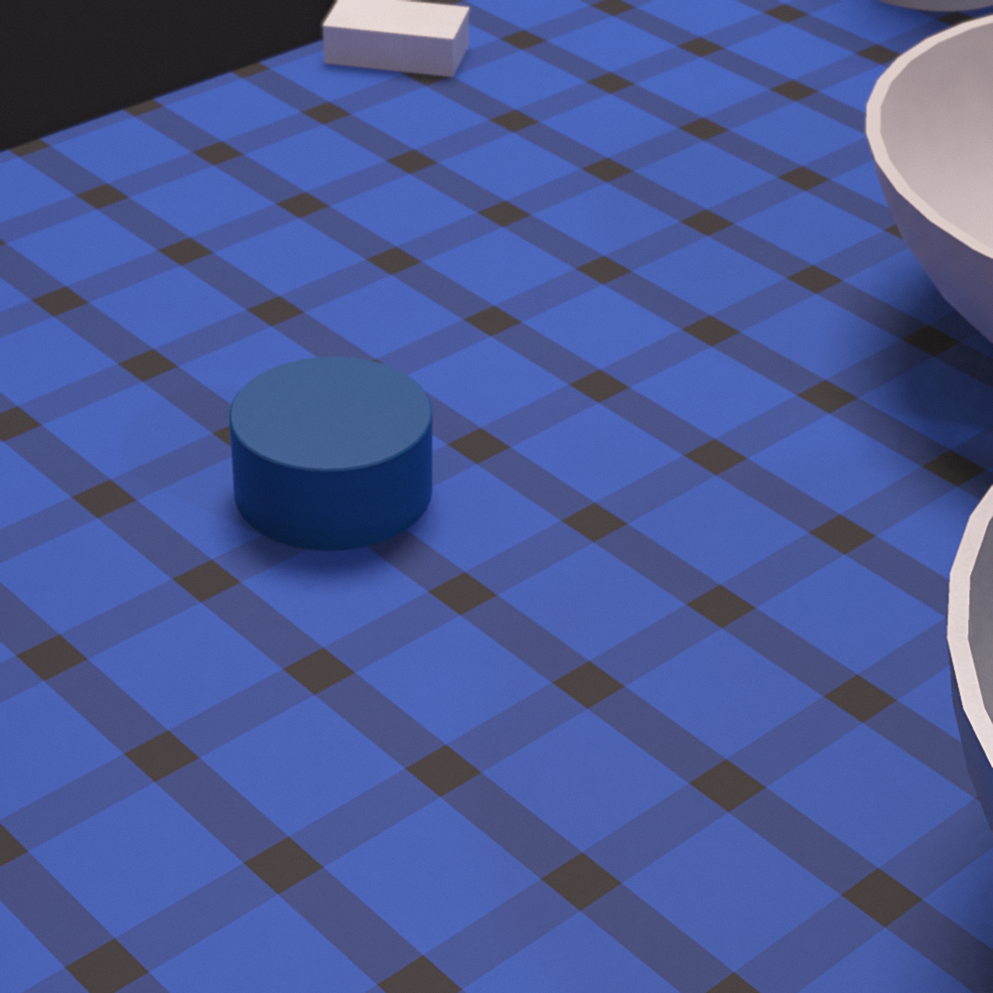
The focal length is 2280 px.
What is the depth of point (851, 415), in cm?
49.7
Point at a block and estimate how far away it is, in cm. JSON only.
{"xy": [396, 36], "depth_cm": 62.4}
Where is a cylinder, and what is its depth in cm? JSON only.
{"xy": [332, 453], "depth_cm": 44.7}
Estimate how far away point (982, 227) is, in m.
0.54
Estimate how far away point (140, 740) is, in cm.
40.9
